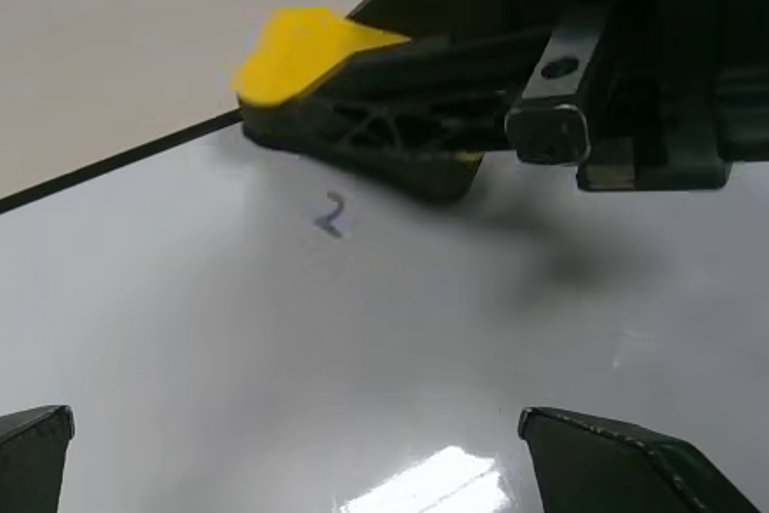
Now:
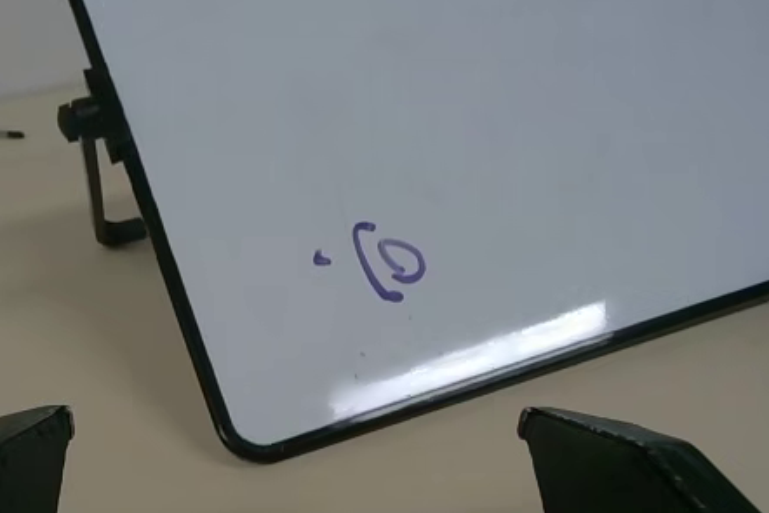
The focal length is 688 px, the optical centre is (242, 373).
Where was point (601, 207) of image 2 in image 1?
hidden
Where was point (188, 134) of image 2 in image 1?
hidden
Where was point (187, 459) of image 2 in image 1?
out of view
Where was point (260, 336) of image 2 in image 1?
out of view
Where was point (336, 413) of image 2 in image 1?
out of view
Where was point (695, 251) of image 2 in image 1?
out of view
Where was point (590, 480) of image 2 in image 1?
on the gripper
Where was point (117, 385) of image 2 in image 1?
out of view
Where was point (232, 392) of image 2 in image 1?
out of view
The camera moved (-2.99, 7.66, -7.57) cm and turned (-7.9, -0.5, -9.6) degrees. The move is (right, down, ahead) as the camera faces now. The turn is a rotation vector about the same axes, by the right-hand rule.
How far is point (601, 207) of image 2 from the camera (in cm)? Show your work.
In image 1: hidden, so can't triangulate
Estimated depth ~ 23.5 cm
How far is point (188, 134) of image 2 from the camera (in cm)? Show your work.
In image 1: hidden, so can't triangulate
Estimated depth ~ 23.4 cm
